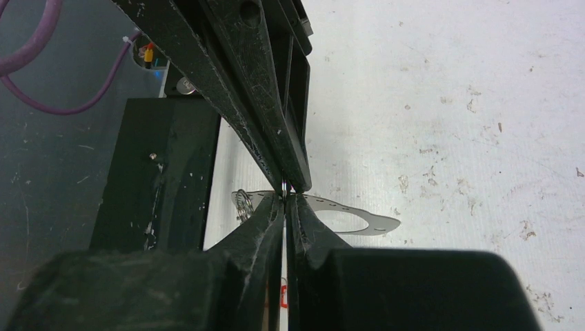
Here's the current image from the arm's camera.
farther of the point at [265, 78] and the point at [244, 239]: the point at [265, 78]
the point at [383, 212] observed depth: 0.33 metres
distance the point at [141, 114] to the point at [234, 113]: 0.33 metres
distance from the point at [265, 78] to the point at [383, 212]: 0.26 metres
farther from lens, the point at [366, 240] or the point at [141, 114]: the point at [141, 114]
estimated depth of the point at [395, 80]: 0.39 metres
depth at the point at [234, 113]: 0.13 metres
